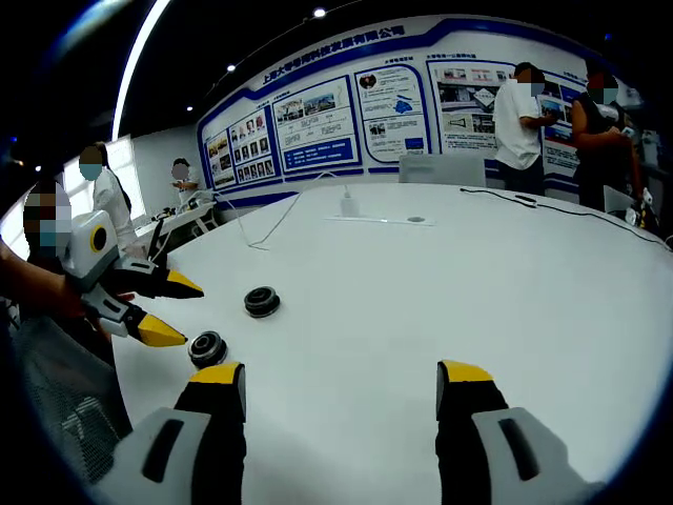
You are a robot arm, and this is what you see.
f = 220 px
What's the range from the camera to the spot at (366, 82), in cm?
167.6
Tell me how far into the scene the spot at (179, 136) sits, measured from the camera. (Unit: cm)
286.0
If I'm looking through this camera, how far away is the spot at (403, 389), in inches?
5.6
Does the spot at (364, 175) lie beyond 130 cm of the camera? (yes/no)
Yes
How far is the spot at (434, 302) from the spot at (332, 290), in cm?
12.5
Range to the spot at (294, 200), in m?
0.915
